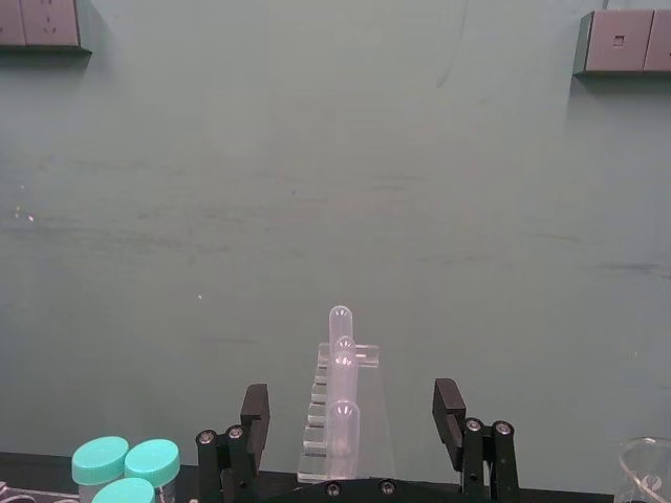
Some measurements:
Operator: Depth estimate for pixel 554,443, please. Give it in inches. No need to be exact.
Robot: About 32 inches from the camera.
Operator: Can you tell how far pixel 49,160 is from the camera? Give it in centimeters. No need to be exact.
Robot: It's about 74 centimeters away.
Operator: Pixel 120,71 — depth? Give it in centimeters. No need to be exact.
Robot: Estimated at 70 centimeters.
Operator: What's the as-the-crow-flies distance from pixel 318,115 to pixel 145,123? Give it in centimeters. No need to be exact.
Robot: About 30 centimeters.
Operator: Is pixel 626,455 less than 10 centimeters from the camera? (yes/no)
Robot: no
